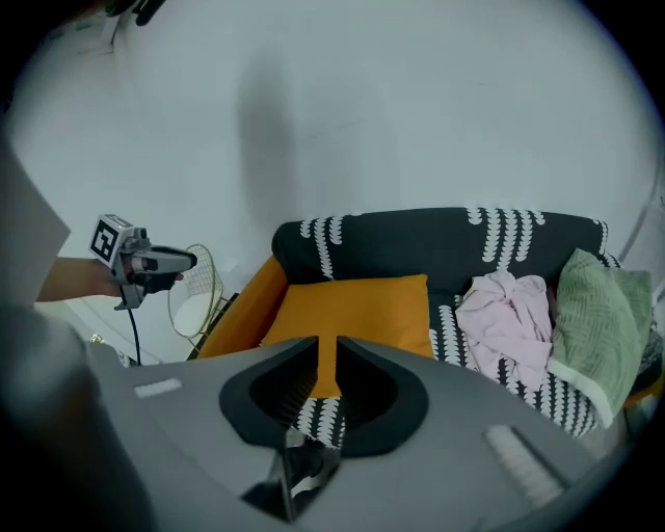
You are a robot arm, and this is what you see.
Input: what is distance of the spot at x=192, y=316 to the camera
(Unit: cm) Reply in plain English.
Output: It's roughly 80.9 centimeters from the lens.
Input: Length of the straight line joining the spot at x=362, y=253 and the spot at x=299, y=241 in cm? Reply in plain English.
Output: Straight line: 29.3 centimeters.
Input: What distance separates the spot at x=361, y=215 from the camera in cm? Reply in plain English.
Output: Close to 60.4 centimeters.
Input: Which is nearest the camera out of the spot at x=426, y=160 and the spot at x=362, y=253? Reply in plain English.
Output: the spot at x=426, y=160
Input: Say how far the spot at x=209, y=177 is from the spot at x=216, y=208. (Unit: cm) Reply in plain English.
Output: Somewhere around 17.9 centimeters.
